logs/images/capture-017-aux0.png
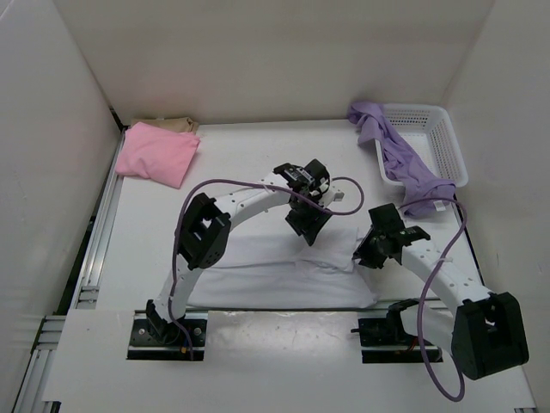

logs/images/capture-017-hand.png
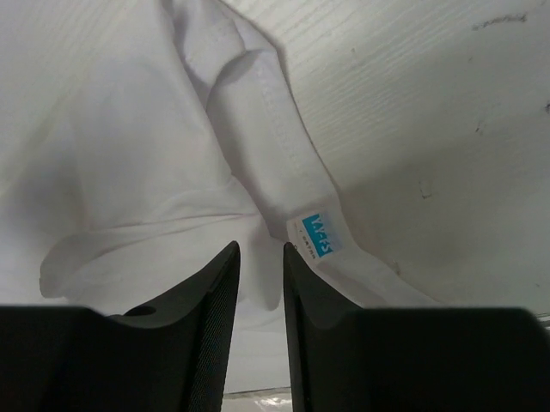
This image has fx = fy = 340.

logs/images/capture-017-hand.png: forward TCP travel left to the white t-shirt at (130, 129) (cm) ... 5
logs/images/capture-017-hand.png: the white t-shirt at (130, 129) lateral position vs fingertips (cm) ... left by 7
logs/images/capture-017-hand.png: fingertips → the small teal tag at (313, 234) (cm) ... 3
